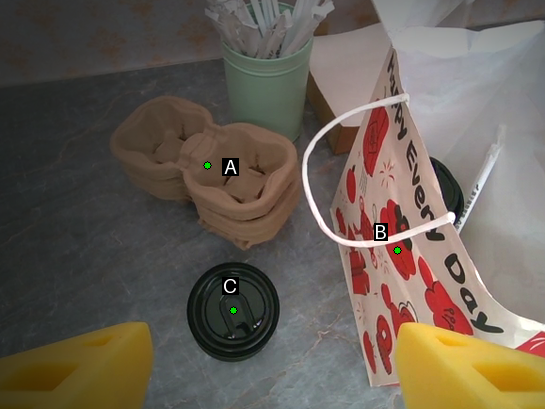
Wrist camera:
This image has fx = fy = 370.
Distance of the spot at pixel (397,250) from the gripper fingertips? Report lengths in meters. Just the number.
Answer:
0.185
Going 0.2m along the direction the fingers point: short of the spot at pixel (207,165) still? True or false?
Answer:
true
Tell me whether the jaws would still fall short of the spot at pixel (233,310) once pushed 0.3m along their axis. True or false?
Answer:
false
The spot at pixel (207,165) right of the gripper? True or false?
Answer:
false
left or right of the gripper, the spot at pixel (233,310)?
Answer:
left
